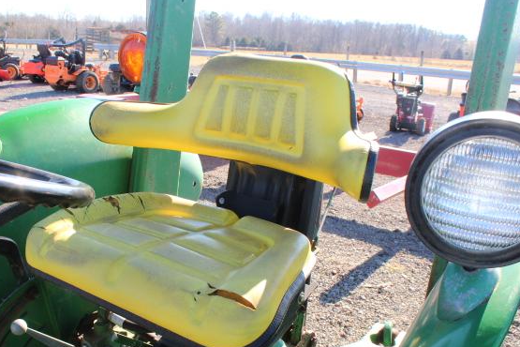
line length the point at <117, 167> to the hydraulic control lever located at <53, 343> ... 1.7 feet
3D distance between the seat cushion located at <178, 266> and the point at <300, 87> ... 1.4 feet
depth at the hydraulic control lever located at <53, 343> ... 5.7 feet
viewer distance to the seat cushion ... 5.3 feet
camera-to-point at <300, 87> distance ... 5.8 feet
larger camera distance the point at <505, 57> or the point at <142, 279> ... the point at <505, 57>
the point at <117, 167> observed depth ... 6.9 feet
